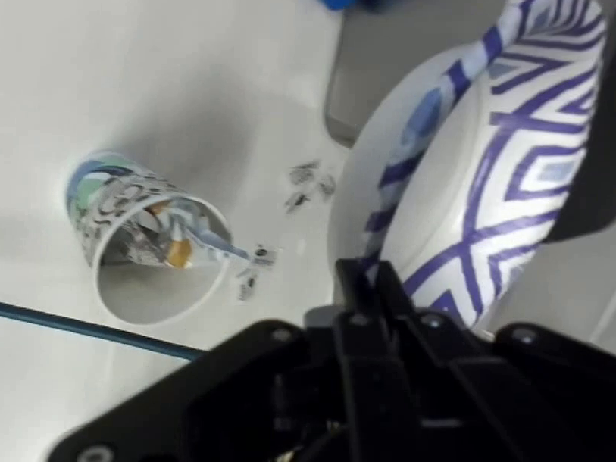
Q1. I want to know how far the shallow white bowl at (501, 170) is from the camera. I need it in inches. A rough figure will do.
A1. around 8 in

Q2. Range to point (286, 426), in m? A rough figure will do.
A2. around 0.12 m

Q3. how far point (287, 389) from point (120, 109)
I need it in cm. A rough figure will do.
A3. around 31 cm

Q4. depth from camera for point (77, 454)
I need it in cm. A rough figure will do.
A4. around 8 cm

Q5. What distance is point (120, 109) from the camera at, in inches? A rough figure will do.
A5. around 15 in

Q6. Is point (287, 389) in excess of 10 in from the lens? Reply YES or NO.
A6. NO

